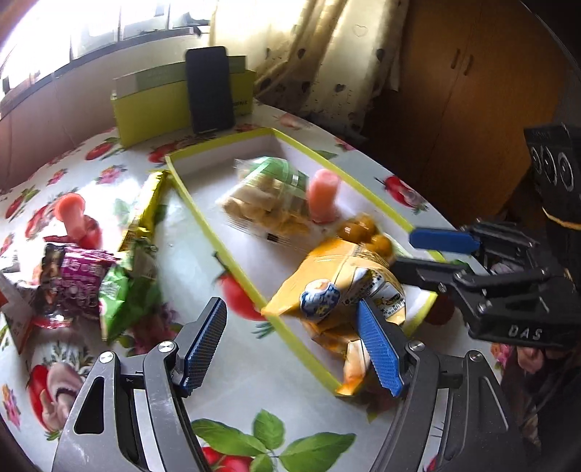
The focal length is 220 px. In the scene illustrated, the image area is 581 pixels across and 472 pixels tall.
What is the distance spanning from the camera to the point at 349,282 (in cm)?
11.1

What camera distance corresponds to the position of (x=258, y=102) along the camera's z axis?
1.474 ft

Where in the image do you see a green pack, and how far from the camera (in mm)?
[124,291], 109 mm

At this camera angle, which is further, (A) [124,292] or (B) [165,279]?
(B) [165,279]

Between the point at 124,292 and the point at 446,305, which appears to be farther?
the point at 446,305

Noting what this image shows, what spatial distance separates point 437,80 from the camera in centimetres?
52.9

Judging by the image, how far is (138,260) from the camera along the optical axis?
11.6 centimetres

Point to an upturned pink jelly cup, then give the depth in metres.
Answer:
[321, 196], 0.201 metres

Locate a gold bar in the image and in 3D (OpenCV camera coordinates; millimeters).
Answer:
(149, 207), at (-132, -35, 180)

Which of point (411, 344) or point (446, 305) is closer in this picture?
point (411, 344)

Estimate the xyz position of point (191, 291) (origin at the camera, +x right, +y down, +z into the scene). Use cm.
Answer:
(-7.5, 3.7, 15.9)

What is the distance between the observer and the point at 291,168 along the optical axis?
181 millimetres

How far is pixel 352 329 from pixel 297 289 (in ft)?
0.129

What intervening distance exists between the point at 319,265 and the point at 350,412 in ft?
0.354

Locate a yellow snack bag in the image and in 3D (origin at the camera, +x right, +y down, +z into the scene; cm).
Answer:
[338,287], at (2.5, 2.2, 11.0)

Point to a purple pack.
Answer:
(80, 276)

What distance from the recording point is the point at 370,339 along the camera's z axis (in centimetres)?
9.2

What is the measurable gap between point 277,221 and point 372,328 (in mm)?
106

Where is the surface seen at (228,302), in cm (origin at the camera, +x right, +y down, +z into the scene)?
(-4.5, 4.4, 15.9)

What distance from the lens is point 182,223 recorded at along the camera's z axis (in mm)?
198

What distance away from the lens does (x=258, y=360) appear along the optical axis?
0.136m

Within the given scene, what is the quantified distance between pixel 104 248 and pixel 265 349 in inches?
7.13
